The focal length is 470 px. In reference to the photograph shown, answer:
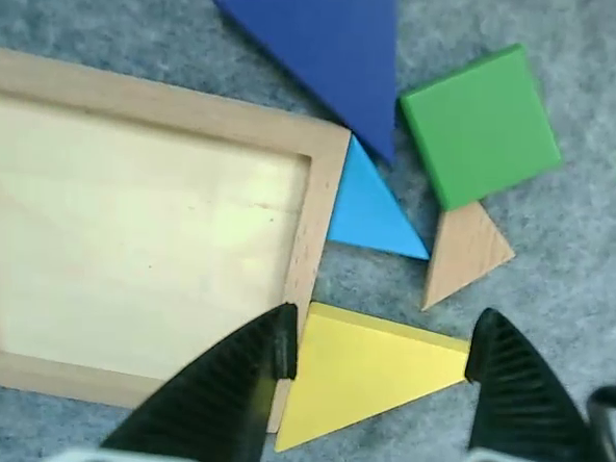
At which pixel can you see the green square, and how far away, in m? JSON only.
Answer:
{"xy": [479, 125], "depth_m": 0.126}

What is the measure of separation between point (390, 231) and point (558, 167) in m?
0.055

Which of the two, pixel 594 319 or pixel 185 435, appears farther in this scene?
pixel 594 319

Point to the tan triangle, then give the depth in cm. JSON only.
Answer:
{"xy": [464, 252], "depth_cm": 14.3}

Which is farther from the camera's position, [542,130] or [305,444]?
[305,444]

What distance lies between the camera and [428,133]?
5.04 inches

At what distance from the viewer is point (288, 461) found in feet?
0.652

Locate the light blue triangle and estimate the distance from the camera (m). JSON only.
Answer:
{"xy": [364, 211], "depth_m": 0.142}

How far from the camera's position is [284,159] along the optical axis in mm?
139

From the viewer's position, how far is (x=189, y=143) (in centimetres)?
14.1

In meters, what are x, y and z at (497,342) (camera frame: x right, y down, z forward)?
(0.043, 0.025, 0.105)

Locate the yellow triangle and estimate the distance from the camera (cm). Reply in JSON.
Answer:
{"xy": [362, 380], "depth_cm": 16.7}

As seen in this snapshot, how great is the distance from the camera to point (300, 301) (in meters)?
0.155

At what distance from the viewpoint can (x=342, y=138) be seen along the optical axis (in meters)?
0.133

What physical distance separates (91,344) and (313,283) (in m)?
0.088

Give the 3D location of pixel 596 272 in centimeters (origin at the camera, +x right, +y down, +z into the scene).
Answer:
(9.6, 1.4, 15.4)

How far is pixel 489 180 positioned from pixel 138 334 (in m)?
0.130

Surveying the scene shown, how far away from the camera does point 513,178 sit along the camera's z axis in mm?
129

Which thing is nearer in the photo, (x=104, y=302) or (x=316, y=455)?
(x=104, y=302)

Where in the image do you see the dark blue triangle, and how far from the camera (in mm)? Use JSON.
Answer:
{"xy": [330, 51], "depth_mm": 123}

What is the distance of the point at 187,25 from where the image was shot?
0.131m
